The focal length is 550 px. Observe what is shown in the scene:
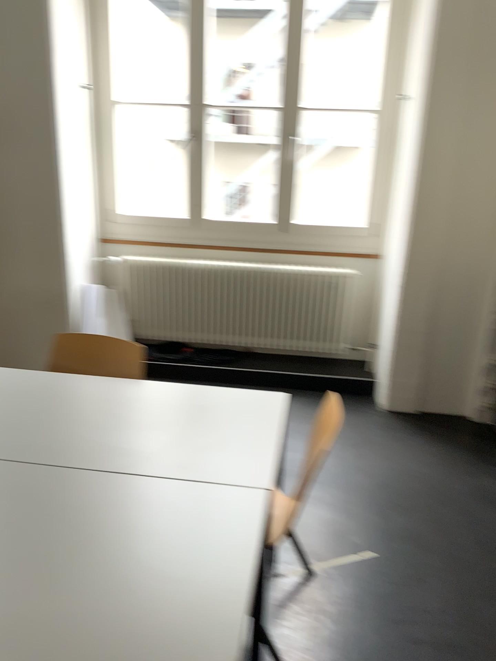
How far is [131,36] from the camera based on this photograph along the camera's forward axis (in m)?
3.58

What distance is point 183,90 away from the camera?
3580 millimetres

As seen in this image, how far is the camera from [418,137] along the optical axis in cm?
317

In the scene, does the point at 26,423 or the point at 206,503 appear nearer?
the point at 206,503

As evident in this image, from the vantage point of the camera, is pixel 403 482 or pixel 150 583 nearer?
pixel 150 583

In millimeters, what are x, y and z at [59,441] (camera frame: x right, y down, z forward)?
(-553, 349, 1622)

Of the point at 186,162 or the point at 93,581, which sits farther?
the point at 186,162

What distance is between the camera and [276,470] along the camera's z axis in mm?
1619

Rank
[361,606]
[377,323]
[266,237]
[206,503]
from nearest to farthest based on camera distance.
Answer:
[206,503] < [361,606] < [377,323] < [266,237]

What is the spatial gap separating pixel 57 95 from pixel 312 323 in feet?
7.15

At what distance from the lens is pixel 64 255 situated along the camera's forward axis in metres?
3.61

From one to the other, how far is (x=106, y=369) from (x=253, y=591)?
3.50 ft

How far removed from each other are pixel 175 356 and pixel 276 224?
47.0 inches

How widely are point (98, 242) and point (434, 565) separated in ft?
8.97

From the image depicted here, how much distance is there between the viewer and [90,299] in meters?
3.64

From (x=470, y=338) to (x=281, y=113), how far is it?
6.09 ft

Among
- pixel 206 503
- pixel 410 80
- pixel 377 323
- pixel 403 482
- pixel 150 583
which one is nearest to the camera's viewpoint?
pixel 150 583

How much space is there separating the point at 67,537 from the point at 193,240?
9.41 ft

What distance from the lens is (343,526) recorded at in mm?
2418

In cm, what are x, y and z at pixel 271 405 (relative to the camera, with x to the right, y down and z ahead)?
(8, 28, 190)

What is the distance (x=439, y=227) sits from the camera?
3.17 meters

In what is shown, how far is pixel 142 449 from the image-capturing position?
1606 millimetres

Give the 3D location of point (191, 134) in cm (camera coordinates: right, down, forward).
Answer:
(-37, -126, 367)
